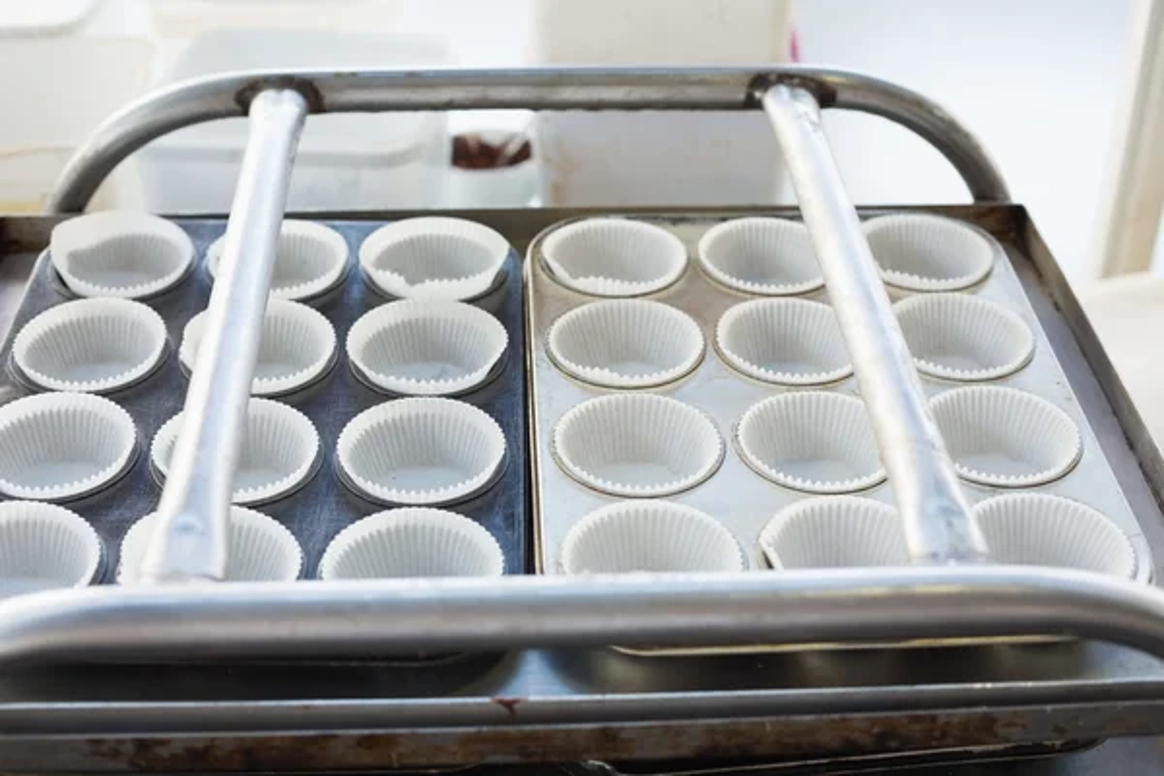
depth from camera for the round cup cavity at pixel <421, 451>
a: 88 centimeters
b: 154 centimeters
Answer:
a
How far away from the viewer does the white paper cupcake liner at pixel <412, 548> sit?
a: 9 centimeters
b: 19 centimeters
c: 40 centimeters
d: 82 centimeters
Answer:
d
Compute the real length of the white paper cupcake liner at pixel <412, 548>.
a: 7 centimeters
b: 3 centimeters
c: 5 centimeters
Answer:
a
